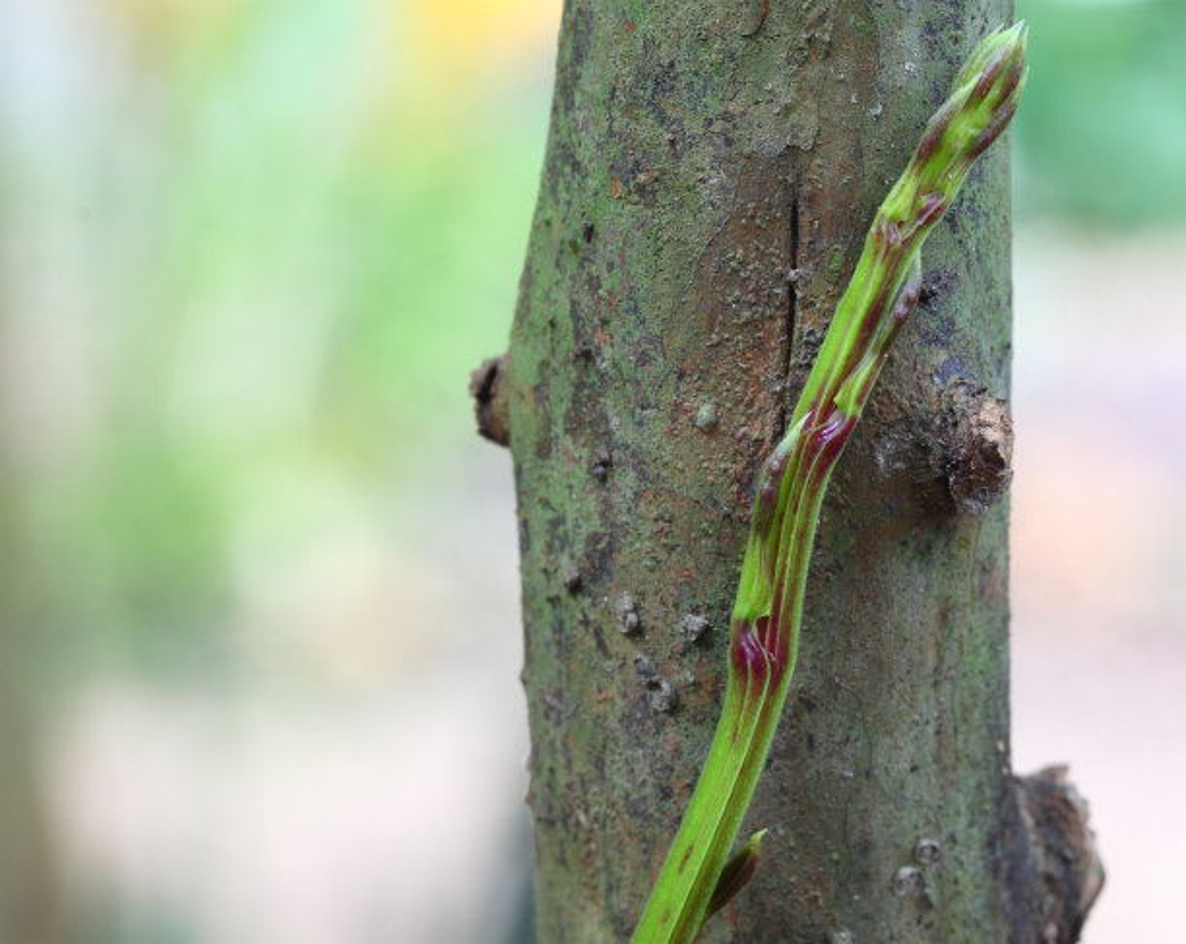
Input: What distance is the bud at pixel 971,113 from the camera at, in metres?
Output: about 0.170 metres
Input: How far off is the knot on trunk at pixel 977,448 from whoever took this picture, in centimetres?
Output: about 17.4 centimetres
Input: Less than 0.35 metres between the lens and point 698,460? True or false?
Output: true
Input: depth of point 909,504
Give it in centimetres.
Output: about 18.0 centimetres
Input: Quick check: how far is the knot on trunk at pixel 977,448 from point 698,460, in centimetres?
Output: about 2.7 centimetres
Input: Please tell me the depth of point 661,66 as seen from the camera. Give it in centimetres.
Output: about 17.9 centimetres
